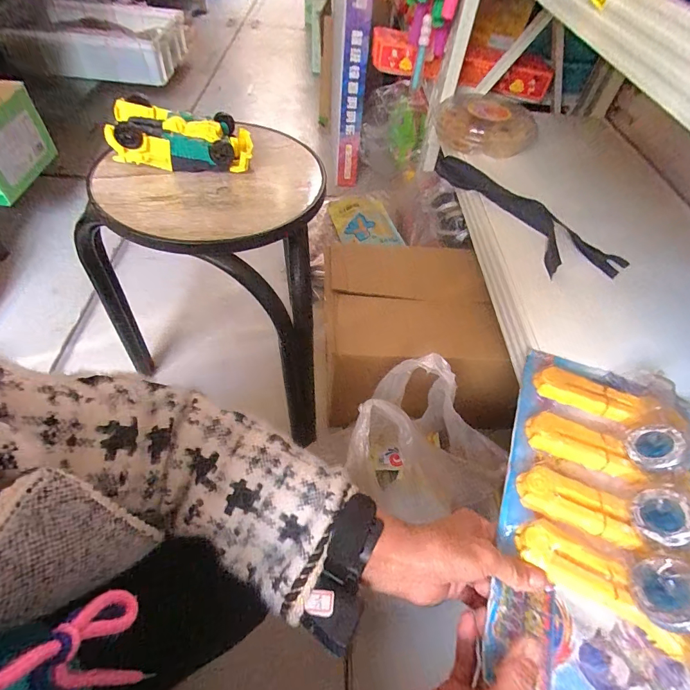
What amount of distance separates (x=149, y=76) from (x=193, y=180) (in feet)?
4.291

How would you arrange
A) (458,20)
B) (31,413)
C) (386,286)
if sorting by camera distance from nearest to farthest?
1. (31,413)
2. (386,286)
3. (458,20)

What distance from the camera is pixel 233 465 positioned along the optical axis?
294 mm

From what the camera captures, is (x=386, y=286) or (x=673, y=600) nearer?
(x=673, y=600)

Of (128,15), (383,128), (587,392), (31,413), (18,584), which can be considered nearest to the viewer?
(18,584)

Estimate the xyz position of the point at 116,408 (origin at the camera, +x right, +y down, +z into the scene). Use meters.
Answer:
(-0.154, 0.043, 0.259)

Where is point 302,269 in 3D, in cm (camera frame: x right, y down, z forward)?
(-5.2, -9.3, 47.1)

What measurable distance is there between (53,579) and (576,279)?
65.0 centimetres

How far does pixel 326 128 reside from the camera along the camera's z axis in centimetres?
139.4

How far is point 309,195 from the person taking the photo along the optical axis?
1.552ft

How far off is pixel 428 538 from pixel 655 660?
0.627 feet

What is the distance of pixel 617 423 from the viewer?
400 millimetres

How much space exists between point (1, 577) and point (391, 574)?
0.229m

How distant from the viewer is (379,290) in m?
0.657

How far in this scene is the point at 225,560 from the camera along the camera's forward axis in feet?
0.973

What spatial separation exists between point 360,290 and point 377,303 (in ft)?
0.121

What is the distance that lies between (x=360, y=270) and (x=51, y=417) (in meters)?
0.536

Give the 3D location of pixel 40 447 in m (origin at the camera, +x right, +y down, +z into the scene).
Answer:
(-0.170, 0.057, 0.214)

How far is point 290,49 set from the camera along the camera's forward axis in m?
2.215

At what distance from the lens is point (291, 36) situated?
2.145 m

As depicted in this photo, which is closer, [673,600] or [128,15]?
[673,600]

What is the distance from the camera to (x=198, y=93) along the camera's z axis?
1408 mm

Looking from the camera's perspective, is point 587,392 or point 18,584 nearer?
point 18,584
